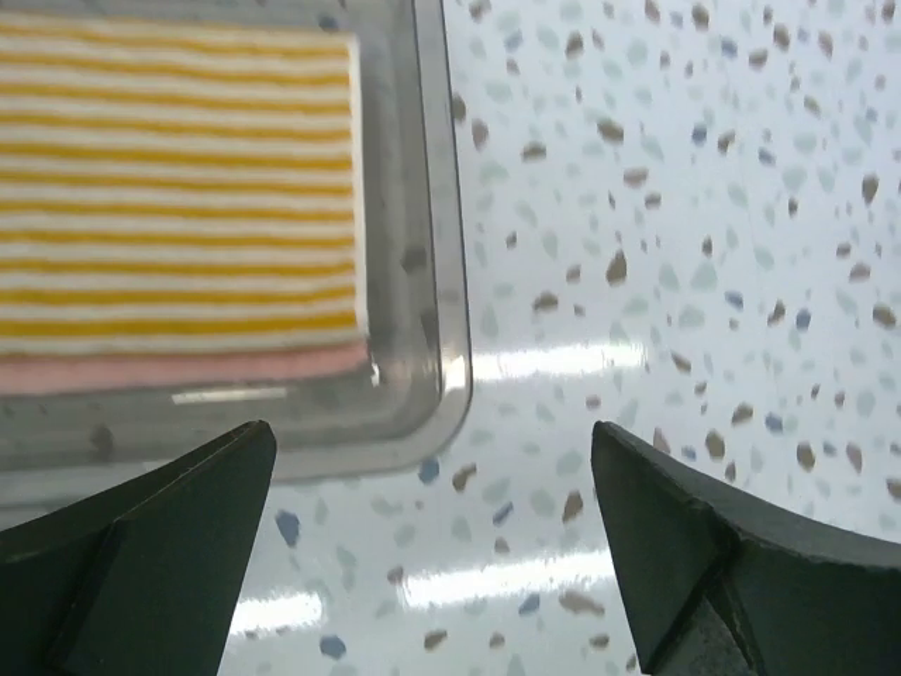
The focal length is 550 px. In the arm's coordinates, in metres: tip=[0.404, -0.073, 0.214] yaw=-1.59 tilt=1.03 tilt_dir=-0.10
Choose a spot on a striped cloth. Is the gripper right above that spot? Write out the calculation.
Striped cloth: pixel (183, 176)
Spot straight below the gripper: (398, 438)
Gap right in the picture ≈ -0.121 m
Gap up in the picture ≈ 0.139 m
Picture right, in the arm's axes = (cos(yaw), sin(yaw)) = (cos(-1.59), sin(-1.59)) = (-0.019, -1.000)
Picture up, in the arm's axes = (-sin(yaw), cos(yaw)) = (1.000, -0.019)
Move = gap right × picture right + gap up × picture up = -0.121 × (-0.019, -1.000) + 0.139 × (1.000, -0.019) = (0.141, 0.118) m
Goal = tip + move = (0.404, -0.073) + (0.141, 0.118) = (0.545, 0.045) m
Length of the move = √(0.141² + 0.118²) = 0.184 m
Lined up (within 0.02 m)? 0.184 ≥ 0.02, so no
